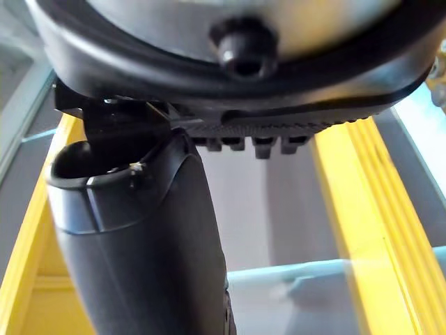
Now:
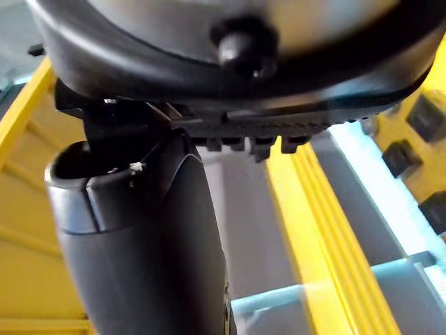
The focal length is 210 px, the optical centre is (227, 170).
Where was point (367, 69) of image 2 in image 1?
on the gripper
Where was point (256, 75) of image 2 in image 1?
on the gripper
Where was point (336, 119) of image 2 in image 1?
on the gripper
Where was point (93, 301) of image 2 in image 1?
on the gripper
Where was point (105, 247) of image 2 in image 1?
on the gripper
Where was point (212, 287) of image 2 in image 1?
on the gripper
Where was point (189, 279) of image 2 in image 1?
on the gripper
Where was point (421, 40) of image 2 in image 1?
on the gripper
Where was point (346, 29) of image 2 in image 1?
on the gripper
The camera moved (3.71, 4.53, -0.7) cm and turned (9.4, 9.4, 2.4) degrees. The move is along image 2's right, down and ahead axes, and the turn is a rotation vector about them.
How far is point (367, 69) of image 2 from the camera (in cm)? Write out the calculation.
In image 1: it moves with the camera, so can't triangulate
Depth ≈ 4.8 cm
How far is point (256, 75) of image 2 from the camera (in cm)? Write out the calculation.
In image 1: it moves with the camera, so can't triangulate
Depth ≈ 4.8 cm
